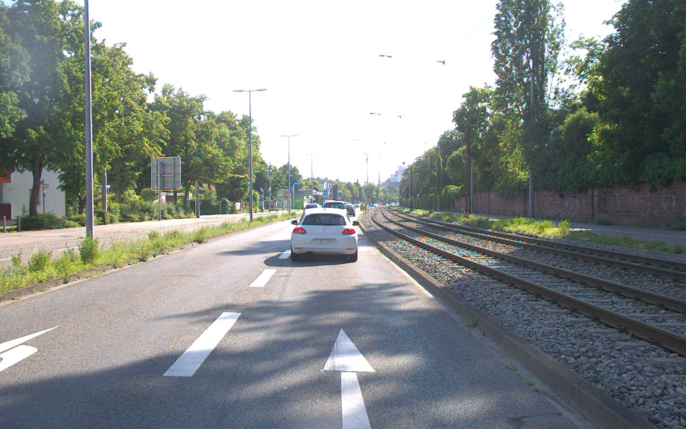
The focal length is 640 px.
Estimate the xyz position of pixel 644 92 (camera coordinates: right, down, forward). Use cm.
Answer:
(1373, -527, 2884)

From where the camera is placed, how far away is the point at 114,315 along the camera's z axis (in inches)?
330

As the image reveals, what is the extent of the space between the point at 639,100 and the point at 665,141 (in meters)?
2.15

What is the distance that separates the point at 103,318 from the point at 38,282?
3490 millimetres

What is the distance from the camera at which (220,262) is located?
15.5 m

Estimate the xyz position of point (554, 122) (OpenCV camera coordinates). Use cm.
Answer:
(1468, -606, 4397)

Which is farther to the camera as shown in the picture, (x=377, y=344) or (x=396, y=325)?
(x=396, y=325)

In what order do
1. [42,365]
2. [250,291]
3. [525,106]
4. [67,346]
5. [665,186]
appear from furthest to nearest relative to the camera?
[525,106]
[665,186]
[250,291]
[67,346]
[42,365]

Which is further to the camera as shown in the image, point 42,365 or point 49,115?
point 49,115

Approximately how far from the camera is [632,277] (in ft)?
37.4

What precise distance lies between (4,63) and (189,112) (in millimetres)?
44679

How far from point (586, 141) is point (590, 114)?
1.61m

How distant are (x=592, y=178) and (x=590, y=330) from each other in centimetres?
3048

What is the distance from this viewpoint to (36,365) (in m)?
5.76

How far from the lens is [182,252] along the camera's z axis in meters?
18.5

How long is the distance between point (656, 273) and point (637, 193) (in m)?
20.5

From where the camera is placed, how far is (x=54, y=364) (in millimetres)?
5851

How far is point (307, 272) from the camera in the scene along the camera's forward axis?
1344 cm

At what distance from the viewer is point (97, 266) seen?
13613 mm

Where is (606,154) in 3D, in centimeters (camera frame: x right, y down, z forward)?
(1212, -263, 2920)

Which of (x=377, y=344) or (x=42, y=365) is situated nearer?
(x=42, y=365)

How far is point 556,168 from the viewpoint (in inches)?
1675

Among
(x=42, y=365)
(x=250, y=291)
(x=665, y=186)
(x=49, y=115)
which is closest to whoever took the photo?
(x=42, y=365)
